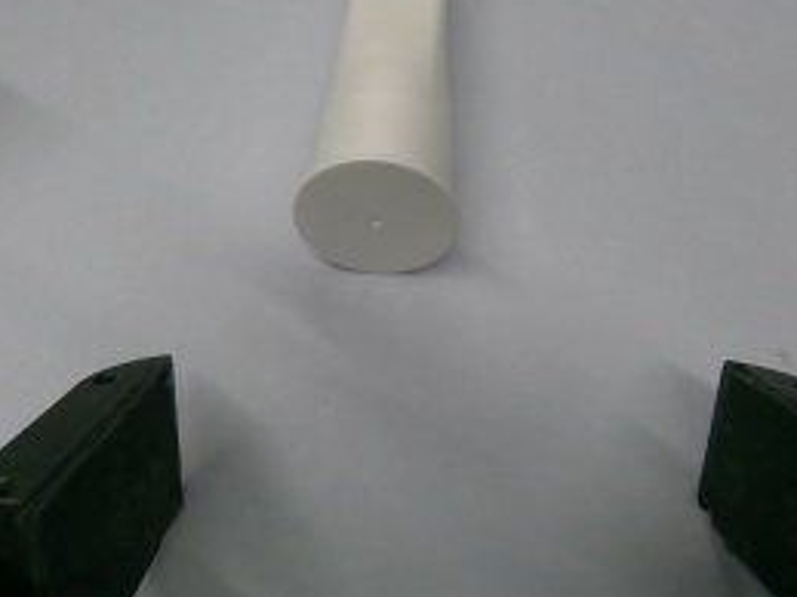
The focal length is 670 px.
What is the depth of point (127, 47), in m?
0.151
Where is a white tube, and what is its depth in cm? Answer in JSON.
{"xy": [373, 204], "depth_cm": 10.4}
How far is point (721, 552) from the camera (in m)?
0.098
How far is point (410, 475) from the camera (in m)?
0.103
